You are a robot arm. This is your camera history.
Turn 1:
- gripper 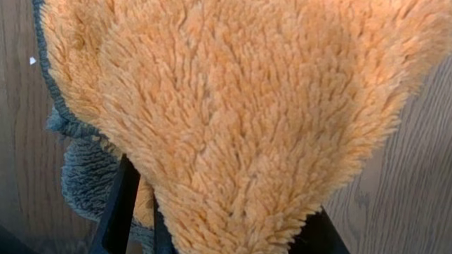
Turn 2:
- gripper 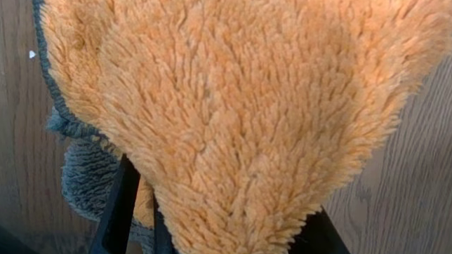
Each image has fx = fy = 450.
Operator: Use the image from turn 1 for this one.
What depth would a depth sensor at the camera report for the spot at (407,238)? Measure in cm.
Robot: about 52.0 centimeters
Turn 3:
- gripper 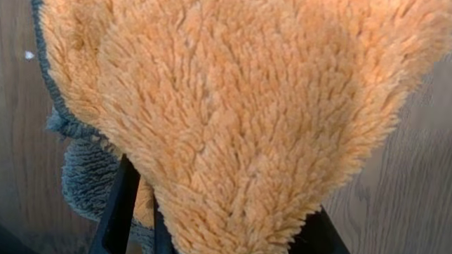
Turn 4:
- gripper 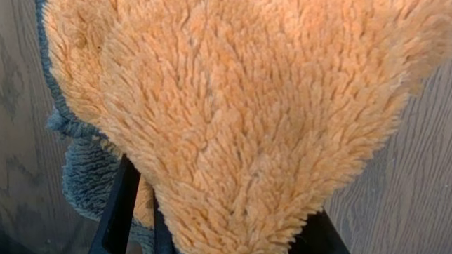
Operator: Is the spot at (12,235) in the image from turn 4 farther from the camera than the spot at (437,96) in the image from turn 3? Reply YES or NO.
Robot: YES
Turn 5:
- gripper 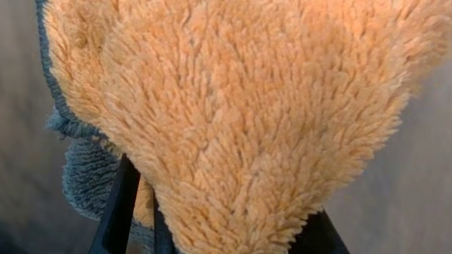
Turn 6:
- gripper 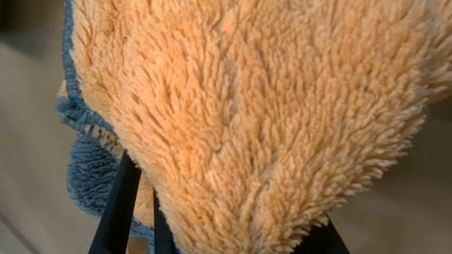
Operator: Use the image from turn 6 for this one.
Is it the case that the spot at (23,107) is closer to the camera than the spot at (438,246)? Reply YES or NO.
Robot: NO
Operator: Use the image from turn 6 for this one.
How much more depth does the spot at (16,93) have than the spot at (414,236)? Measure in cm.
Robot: about 17.5 centimeters
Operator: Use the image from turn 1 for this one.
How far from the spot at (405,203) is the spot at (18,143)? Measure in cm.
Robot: about 41.8 centimeters
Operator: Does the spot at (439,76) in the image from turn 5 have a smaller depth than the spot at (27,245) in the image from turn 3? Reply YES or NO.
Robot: YES
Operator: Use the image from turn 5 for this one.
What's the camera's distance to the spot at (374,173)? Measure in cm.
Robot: about 48.0 centimeters
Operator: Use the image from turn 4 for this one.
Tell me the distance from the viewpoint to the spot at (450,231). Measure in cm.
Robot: about 52.2 centimeters
